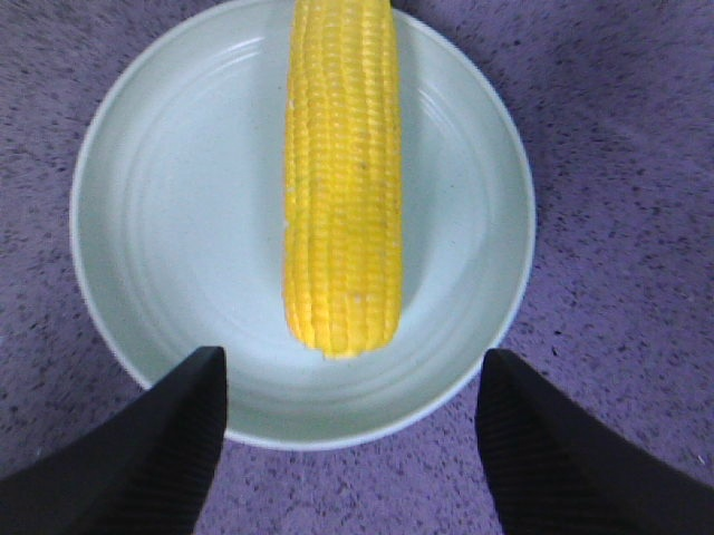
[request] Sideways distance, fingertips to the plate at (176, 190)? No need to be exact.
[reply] 8 cm left
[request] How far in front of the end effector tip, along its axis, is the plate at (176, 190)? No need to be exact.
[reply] about 13 cm
